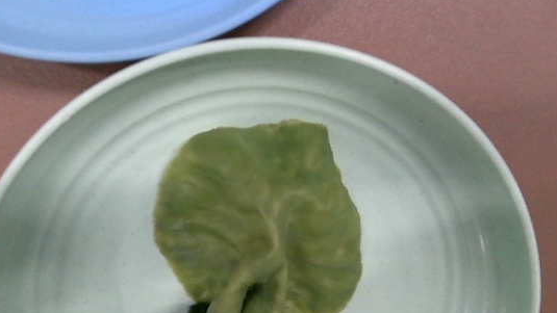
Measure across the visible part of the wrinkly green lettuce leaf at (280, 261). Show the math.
Actual size ≈ 6.6 cm
Endpoints: (187, 290), (359, 237)
Size in the image = √((359 − 187)² + (290 − 237)²) = 180 px
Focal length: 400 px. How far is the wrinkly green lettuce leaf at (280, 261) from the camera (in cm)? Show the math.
Depth = focal length × actual size / size in the image = 400 × 6.6 / 180 = 14.7 cm
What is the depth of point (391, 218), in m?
0.151
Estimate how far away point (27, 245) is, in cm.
13.9
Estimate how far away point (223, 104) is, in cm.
13.8
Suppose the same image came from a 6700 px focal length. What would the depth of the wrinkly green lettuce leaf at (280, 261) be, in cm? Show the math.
Depth = focal length × actual size / size in the image = 6700 × 6.6 / 180 = 245.7 cm
